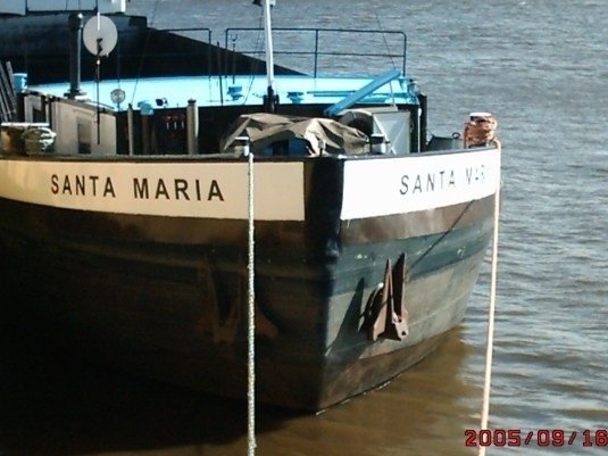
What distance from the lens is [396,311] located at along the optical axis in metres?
9.95

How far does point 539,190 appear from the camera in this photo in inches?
748

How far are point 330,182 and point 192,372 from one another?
2025 millimetres

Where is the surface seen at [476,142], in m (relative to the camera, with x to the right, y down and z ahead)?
(1.44, -0.71, 11.24)

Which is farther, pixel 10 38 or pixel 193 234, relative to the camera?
pixel 10 38

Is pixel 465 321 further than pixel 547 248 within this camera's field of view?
No

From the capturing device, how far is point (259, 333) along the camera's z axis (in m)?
9.65

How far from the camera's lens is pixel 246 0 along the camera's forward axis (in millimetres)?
78037

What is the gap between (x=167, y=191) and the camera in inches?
379

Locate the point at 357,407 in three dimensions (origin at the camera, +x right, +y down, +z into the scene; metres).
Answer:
(0.41, 1.39, 10.43)

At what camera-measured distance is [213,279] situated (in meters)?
9.61

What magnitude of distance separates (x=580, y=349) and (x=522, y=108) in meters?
15.9

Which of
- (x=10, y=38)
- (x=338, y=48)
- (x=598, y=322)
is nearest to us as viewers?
(x=598, y=322)

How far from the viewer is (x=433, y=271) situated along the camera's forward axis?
10445 millimetres

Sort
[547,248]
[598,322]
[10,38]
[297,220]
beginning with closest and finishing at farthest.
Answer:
1. [297,220]
2. [598,322]
3. [547,248]
4. [10,38]

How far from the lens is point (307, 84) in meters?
13.2

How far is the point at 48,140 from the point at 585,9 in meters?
59.6

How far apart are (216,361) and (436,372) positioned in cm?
238

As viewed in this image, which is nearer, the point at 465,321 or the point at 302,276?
the point at 302,276

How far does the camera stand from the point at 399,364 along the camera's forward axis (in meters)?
10.8

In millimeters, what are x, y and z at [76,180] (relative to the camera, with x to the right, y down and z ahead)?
(-1748, -367, 10281)

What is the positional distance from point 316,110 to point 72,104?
218 centimetres

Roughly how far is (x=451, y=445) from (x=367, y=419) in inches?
27.1
